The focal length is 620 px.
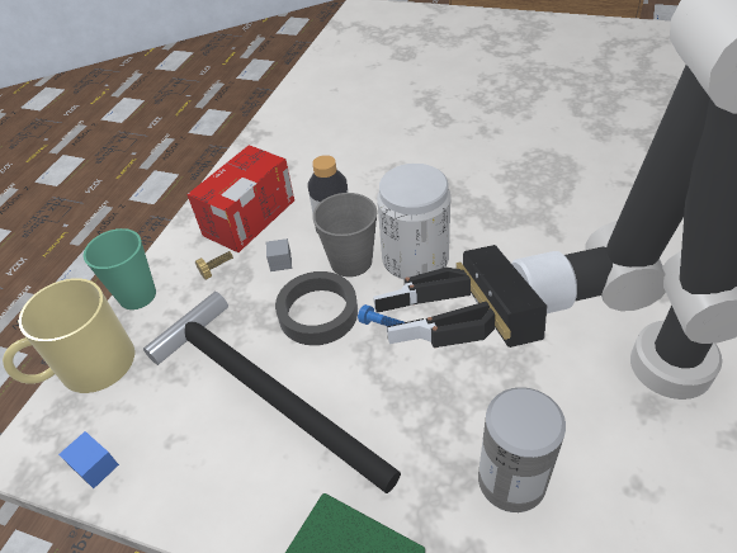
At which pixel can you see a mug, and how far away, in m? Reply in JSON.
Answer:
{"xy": [80, 350], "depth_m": 0.666}

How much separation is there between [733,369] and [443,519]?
0.362 metres

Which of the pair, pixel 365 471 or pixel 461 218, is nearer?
pixel 365 471

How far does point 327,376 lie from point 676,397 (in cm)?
37.5

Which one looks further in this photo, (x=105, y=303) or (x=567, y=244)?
(x=567, y=244)

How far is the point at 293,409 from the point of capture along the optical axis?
0.653m

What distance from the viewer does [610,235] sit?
64.0cm

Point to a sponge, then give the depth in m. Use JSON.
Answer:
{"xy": [352, 552], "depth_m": 0.545}

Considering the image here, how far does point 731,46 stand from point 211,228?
65.3 cm

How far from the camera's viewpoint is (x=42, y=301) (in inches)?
27.55

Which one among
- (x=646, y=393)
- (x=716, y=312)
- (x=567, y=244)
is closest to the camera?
(x=716, y=312)

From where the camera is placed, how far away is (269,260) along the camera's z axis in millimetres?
812

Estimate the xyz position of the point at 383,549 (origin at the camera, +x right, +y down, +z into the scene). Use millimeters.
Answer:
(13, 242, 545)

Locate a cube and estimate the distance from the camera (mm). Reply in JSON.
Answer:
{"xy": [278, 255], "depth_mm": 808}

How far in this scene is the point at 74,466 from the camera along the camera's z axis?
24.45 inches

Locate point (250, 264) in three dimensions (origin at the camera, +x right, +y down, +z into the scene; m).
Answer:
(-0.160, -0.016, 0.840)

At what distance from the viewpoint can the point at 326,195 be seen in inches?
31.72

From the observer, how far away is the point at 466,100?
107.3 centimetres

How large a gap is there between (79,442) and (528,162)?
71.1 cm

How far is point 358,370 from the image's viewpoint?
709 millimetres
